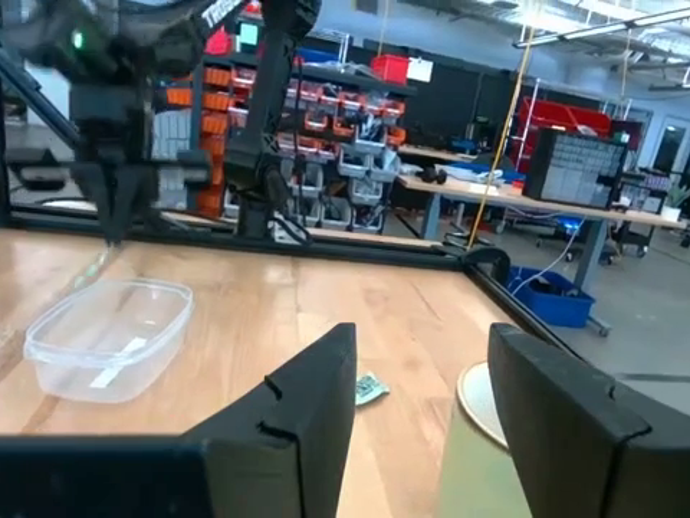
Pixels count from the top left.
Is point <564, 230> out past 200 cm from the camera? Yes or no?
yes
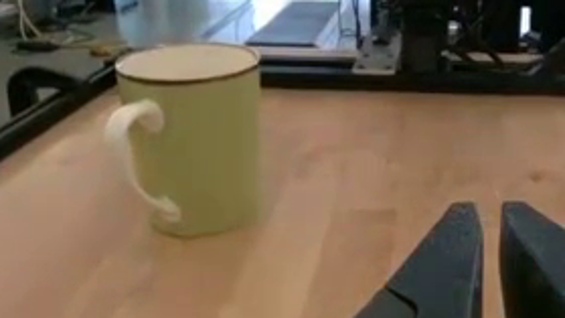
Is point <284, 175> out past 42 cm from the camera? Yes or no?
yes
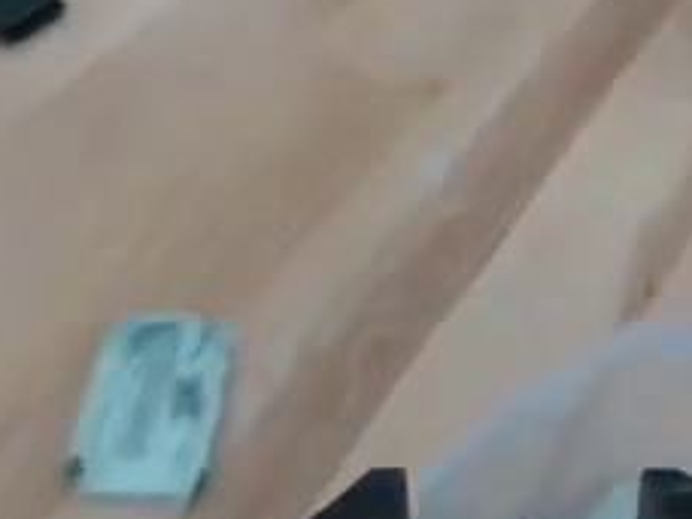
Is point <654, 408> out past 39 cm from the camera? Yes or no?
no
